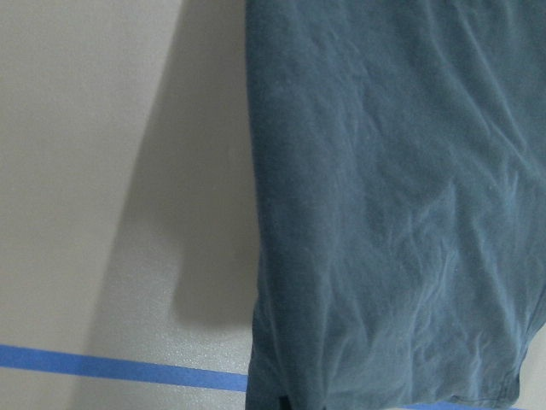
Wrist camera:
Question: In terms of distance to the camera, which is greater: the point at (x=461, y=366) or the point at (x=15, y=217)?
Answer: point at (x=461, y=366)

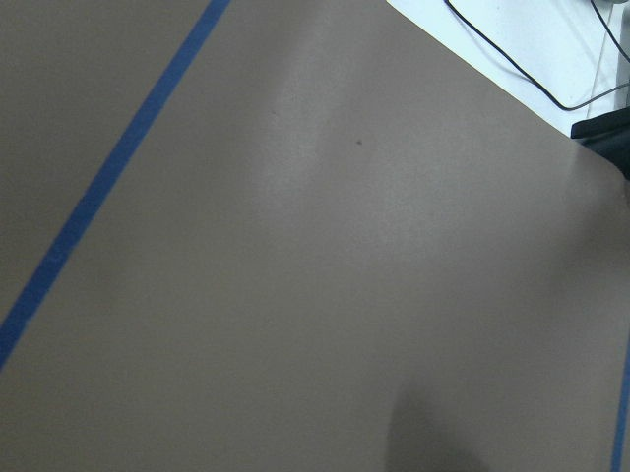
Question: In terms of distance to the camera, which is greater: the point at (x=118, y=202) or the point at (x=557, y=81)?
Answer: point at (x=557, y=81)

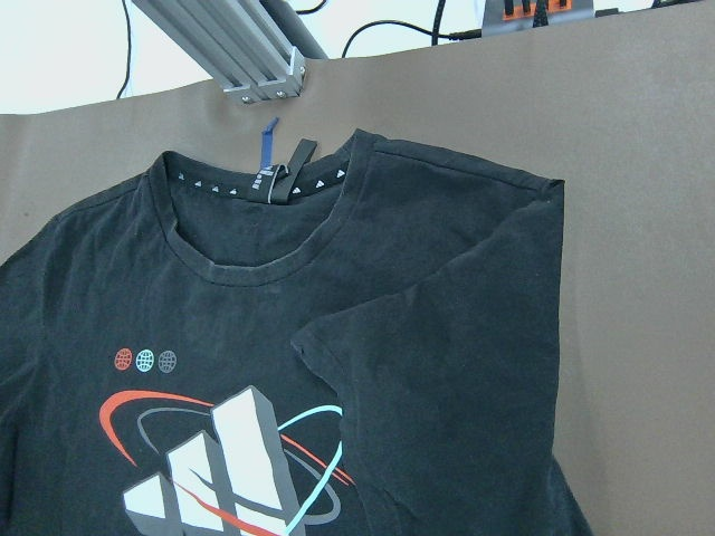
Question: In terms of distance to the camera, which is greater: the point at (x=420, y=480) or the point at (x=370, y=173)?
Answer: point at (x=370, y=173)

